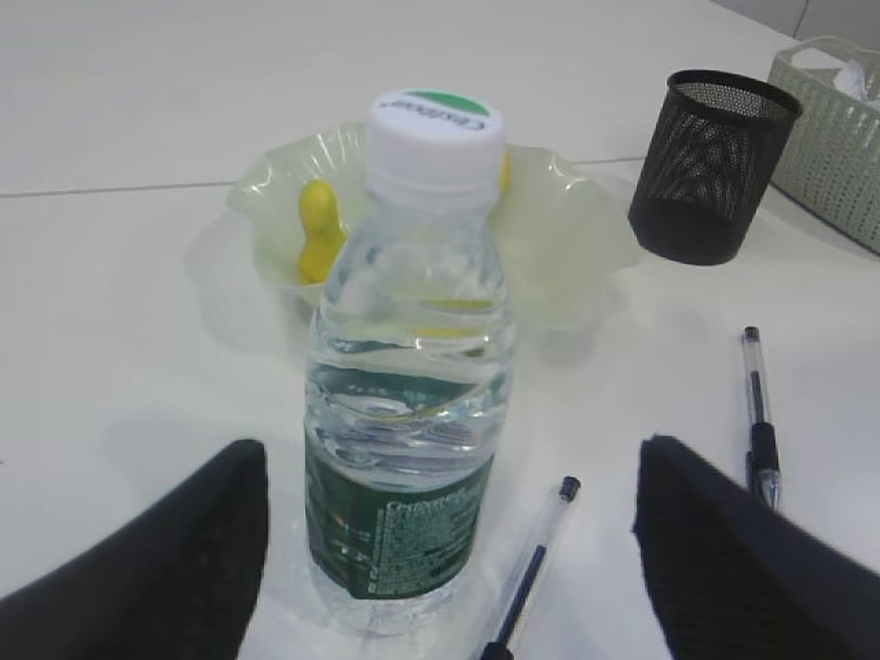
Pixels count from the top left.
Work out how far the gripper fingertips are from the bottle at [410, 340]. 50 millimetres from the fingertips.
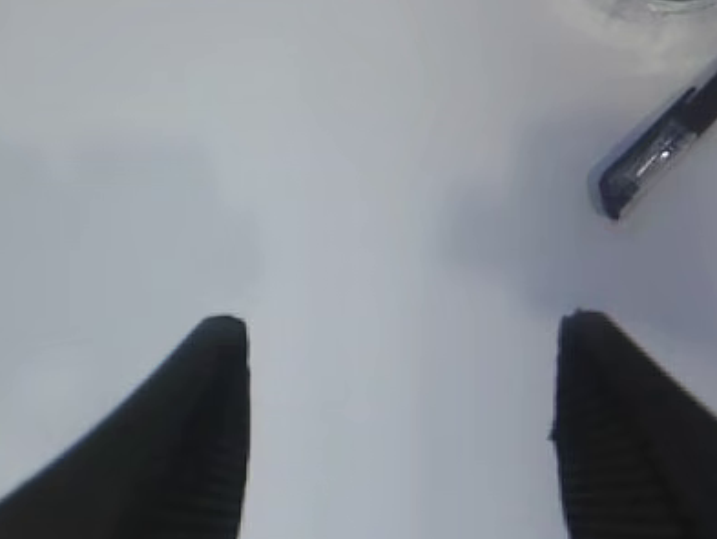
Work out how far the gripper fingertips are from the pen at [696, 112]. 201 millimetres from the fingertips.
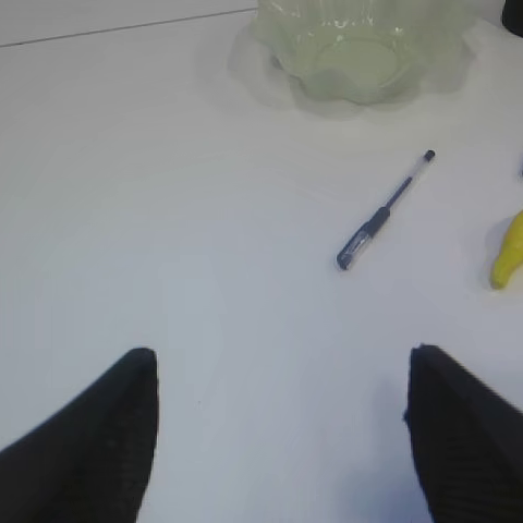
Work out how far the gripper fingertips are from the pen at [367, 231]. 313 millimetres from the fingertips.
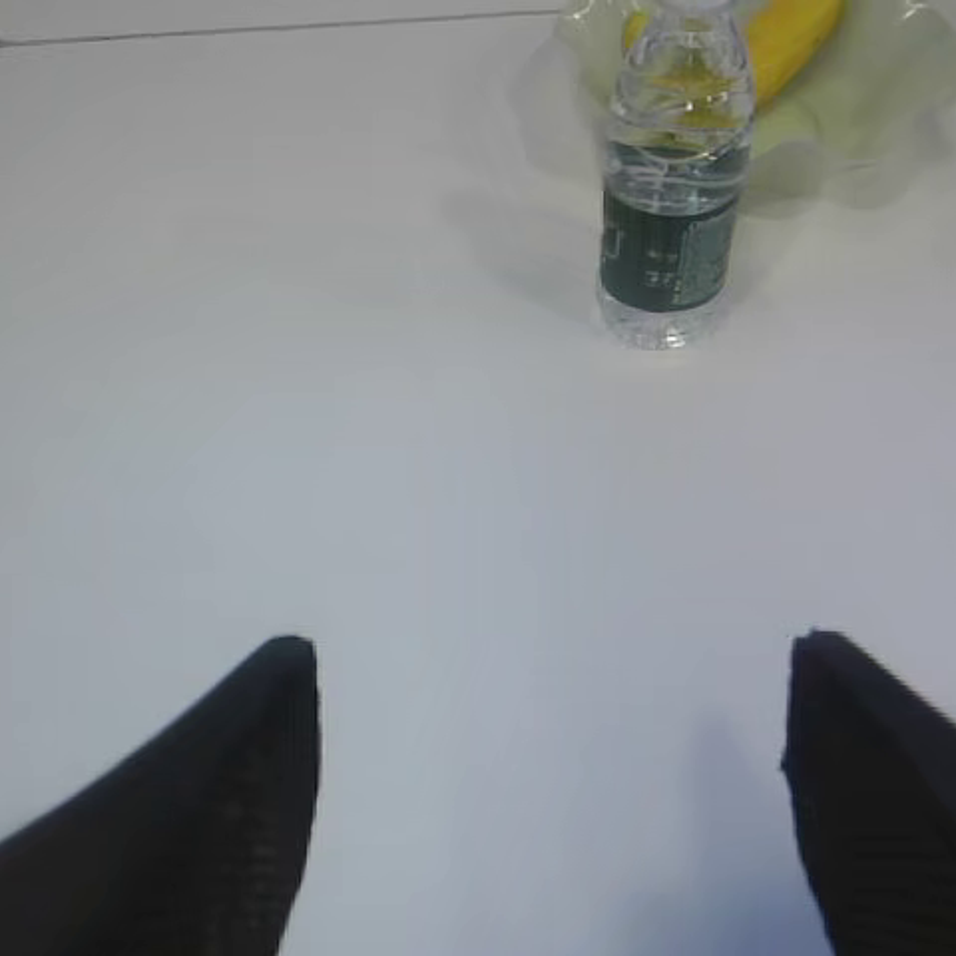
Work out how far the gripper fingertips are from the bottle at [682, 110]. 299 millimetres from the fingertips.
